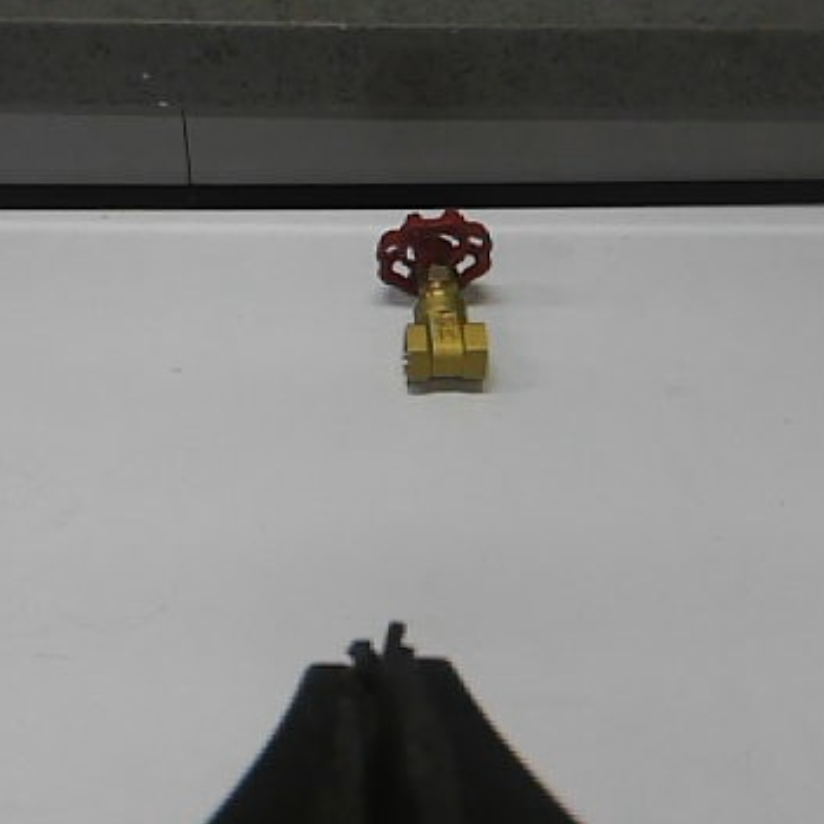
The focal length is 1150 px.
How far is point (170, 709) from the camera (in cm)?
38.2
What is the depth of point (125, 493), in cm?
44.7
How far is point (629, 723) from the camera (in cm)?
38.3
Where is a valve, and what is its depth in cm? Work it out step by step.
Position in the image: (429, 260)
Edge pixels: (434, 217), (434, 384)
Apparent size = 384 - 217 = 167 px
True size ≈ 7.3 cm
Depth = focal length × true size / apparent size = 1150 × 7.3 / 167 = 50.3 cm
